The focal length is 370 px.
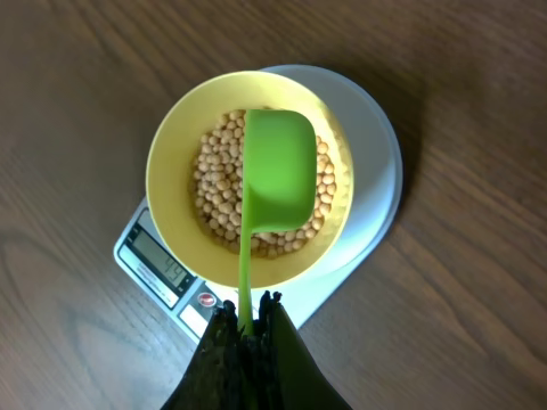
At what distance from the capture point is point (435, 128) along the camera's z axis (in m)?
0.254

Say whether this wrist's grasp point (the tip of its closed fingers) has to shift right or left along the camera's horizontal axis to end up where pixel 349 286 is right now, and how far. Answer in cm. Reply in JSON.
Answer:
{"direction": "right", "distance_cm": 6.3}

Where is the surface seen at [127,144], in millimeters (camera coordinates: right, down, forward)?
(-126, -53, 307)

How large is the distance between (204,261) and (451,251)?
163 millimetres

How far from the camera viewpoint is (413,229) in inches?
10.25

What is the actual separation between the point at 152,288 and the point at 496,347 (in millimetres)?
246

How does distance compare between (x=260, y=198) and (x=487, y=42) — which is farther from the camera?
(x=487, y=42)

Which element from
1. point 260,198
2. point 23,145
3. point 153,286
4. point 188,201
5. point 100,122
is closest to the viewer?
point 260,198

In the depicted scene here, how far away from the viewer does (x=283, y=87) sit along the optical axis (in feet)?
0.652

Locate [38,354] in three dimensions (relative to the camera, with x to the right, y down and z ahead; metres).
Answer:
(-0.233, 0.149, 0.344)

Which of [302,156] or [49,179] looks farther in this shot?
[49,179]

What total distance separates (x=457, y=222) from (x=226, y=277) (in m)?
0.156

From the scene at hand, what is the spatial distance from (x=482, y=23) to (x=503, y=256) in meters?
0.149

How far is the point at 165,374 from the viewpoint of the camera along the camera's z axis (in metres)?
0.311

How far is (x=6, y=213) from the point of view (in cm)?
34.3

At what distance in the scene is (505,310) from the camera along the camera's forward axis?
251 mm

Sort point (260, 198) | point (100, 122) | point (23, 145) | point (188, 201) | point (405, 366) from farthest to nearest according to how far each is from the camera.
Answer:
point (23, 145), point (100, 122), point (405, 366), point (188, 201), point (260, 198)

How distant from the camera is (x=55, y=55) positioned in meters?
0.320

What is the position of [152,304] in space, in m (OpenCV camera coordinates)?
(-0.105, 0.086, 0.311)

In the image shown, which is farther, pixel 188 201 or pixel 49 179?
pixel 49 179

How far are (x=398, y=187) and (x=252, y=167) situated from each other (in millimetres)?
146

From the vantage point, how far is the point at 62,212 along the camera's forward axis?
327 mm

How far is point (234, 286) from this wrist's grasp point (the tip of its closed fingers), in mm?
108

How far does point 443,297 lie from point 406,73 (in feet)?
0.500

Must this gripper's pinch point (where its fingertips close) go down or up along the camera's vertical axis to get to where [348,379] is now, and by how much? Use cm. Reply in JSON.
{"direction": "down", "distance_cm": 9.3}

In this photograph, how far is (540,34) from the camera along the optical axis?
0.238 meters

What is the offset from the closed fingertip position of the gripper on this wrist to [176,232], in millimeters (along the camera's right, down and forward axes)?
(-50, -17, 125)
